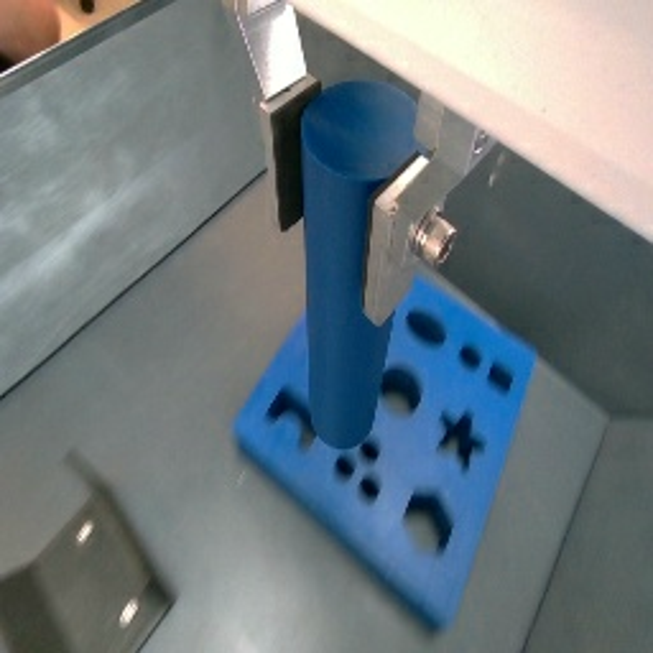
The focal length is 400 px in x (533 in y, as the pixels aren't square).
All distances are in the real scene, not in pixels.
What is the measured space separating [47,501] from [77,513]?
41 mm

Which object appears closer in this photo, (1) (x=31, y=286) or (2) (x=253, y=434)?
(2) (x=253, y=434)

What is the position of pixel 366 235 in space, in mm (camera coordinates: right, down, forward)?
(15, -22, 130)

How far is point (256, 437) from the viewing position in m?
0.38

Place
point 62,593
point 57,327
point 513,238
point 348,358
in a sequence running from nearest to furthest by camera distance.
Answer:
point 348,358 → point 62,593 → point 513,238 → point 57,327

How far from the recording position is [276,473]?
37.3 centimetres

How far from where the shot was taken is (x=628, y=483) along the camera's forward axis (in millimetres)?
379

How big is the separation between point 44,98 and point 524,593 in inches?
25.68

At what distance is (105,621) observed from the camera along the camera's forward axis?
35.2cm

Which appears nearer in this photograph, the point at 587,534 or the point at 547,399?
the point at 587,534

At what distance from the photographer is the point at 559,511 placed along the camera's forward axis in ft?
1.31

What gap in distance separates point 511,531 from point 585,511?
0.07 metres

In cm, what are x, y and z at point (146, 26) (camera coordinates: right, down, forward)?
(-22.8, -29.7, 52.1)

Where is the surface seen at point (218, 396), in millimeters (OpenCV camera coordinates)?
(-114, 60, 451)

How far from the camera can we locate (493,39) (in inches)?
2.67

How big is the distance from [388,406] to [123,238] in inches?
14.44

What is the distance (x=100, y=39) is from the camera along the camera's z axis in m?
0.49

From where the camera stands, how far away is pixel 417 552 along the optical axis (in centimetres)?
33.6

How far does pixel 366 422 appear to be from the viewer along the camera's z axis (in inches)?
8.74

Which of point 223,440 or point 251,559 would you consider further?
point 223,440

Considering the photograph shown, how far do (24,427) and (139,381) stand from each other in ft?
0.41

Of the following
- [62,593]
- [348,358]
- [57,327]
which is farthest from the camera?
[57,327]

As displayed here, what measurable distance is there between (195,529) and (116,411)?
14.0cm
